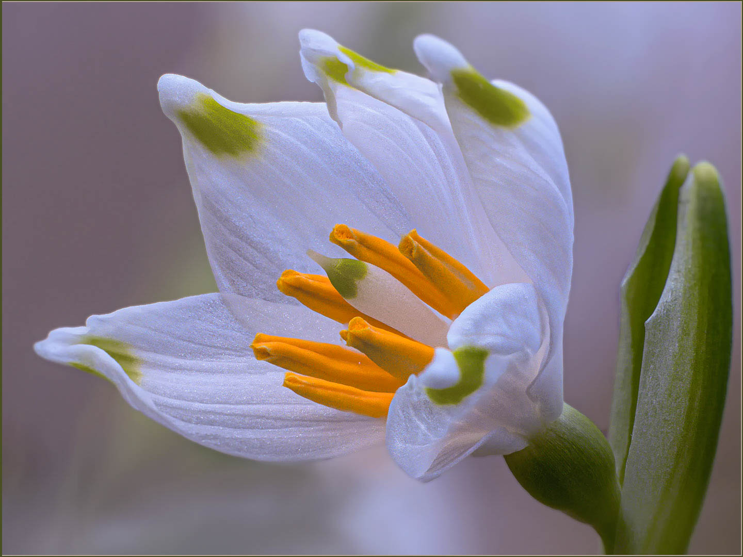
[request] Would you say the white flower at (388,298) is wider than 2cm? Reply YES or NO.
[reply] YES.
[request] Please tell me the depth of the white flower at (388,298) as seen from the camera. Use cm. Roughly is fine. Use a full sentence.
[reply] The distance between the lens and the white flower at (388,298) is 6cm.
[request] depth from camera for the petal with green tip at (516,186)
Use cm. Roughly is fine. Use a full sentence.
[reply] The depth of the petal with green tip at (516,186) is 6cm.
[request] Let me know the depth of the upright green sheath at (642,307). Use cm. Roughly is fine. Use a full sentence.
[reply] The depth of the upright green sheath at (642,307) is 7cm.
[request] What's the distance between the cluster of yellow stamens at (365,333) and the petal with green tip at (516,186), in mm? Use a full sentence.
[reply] The straight-line distance between the cluster of yellow stamens at (365,333) and the petal with green tip at (516,186) is 12mm.
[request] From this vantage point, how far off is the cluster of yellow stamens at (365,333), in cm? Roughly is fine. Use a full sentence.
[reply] Along the camera's viewing axis, the cluster of yellow stamens at (365,333) is 6cm out.
